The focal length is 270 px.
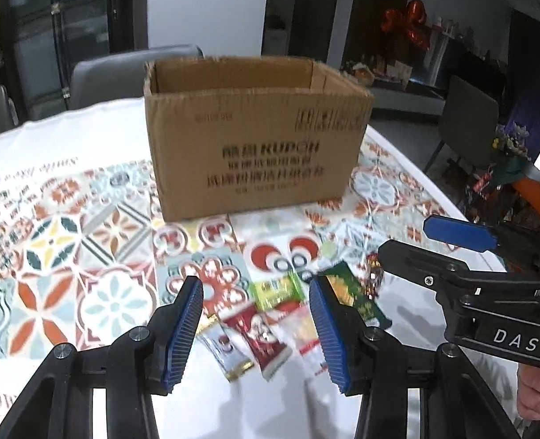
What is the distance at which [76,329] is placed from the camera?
193 mm

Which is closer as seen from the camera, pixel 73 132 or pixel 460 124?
pixel 73 132

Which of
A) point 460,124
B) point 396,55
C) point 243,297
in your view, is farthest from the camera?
point 396,55

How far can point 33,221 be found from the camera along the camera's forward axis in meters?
0.268

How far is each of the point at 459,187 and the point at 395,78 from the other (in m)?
1.228

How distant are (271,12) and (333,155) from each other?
3818 mm

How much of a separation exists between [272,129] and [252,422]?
0.258 meters

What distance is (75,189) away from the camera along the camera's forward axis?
321 mm

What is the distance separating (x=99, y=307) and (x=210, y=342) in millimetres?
116

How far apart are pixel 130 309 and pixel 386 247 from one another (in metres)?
0.221

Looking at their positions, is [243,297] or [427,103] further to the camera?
[427,103]

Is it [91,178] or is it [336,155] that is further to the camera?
[91,178]

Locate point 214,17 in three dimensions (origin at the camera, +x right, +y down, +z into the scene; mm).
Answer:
(-262, -998, 1058)

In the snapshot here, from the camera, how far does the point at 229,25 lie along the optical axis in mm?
1112

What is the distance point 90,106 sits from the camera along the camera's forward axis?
544 millimetres

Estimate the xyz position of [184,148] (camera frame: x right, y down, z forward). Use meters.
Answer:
(-0.078, -0.065, 0.234)

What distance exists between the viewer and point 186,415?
16.6 centimetres

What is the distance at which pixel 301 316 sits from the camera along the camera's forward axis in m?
0.235

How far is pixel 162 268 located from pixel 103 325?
0.282 feet

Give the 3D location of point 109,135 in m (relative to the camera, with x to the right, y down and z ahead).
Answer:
(-0.302, -0.159, 0.431)

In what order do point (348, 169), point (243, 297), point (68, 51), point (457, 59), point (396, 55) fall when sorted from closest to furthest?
point (243, 297) < point (348, 169) < point (68, 51) < point (396, 55) < point (457, 59)

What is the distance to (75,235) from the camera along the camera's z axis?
26.8cm

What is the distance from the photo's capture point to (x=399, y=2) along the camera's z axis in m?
1.802
